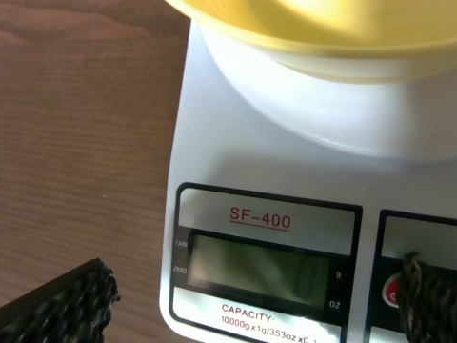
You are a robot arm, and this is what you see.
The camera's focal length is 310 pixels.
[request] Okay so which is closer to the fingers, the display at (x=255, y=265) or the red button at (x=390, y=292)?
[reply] the display
